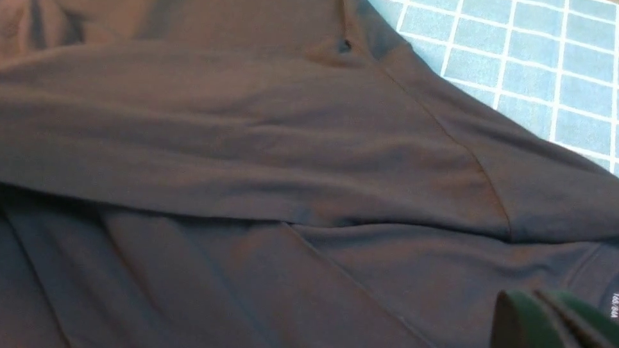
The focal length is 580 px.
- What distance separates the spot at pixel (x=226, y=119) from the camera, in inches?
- 18.1 in
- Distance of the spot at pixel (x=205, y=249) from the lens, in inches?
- 15.8 in
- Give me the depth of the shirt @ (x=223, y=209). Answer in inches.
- 16.4 in
